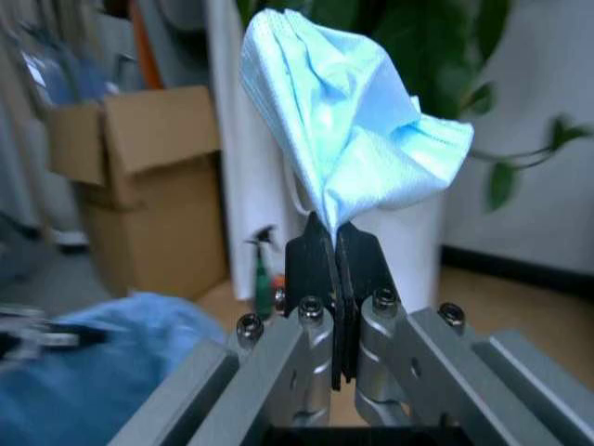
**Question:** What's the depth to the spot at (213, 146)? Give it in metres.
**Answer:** Close to 1.012 m.

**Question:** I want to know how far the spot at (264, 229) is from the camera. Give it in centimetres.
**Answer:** Somewhere near 92.8 cm.

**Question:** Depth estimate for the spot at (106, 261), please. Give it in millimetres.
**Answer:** Maybe 1113 mm.

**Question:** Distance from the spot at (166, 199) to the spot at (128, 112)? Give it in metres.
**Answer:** Approximately 0.228 m.

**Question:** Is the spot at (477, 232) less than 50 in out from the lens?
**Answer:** yes

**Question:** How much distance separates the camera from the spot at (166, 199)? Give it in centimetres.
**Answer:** Somewhere near 98.0 cm.

